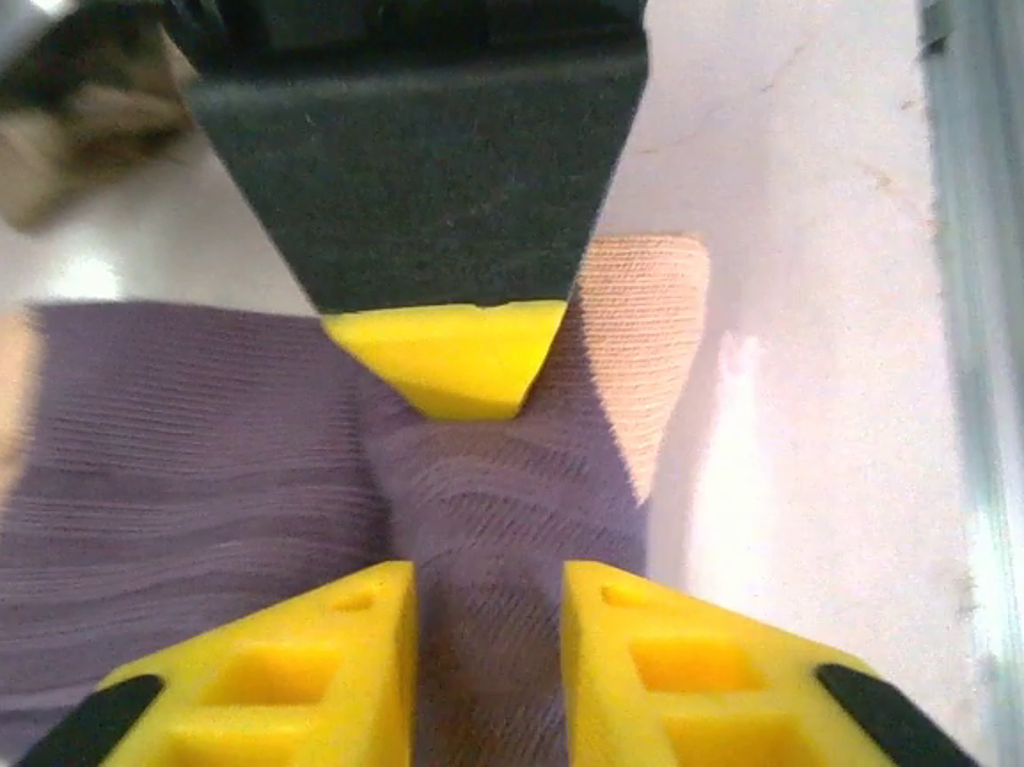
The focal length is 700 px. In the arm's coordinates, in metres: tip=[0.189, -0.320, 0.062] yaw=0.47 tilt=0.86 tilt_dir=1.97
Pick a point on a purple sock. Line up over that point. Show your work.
Purple sock: at (192, 483)
Where the gripper would land: (483, 602)
Gap right in the picture ≈ -0.056 m
Gap up in the picture ≈ 0.025 m
Picture right, in the arm's axes = (cos(yaw), sin(yaw)) = (cos(0.47), sin(0.47)) = (0.892, 0.453)
Picture up, in the arm's axes = (-sin(yaw), cos(yaw)) = (-0.453, 0.892)
Move = gap right * picture right + gap up * picture up = -0.056 * (0.892, 0.453) + 0.025 * (-0.453, 0.892) = (-0.061, -0.003) m
Goal = tip + move = (0.189, -0.320) + (-0.061, -0.003) = (0.128, -0.323) m
Length of the move = sqrt((-0.061)^2 + (-0.003)^2) = 0.061 m
Lined up already (within 0.02 m)? 0.061 >= 0.02, so no
